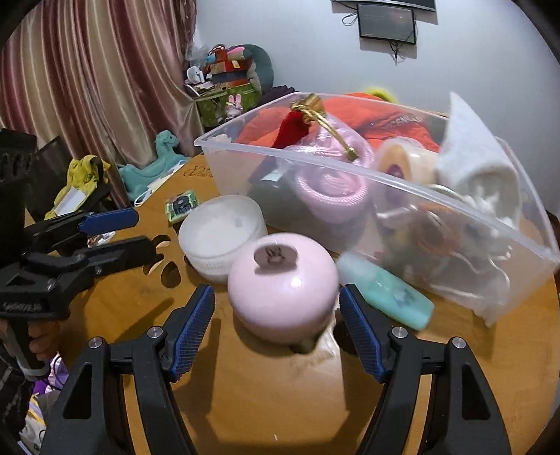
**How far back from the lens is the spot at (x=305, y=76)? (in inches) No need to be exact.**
58 inches.

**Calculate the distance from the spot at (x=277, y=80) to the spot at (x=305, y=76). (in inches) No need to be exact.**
10 inches.

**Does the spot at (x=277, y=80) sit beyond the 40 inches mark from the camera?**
Yes.

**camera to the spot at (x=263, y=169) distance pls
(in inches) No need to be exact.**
5 inches.

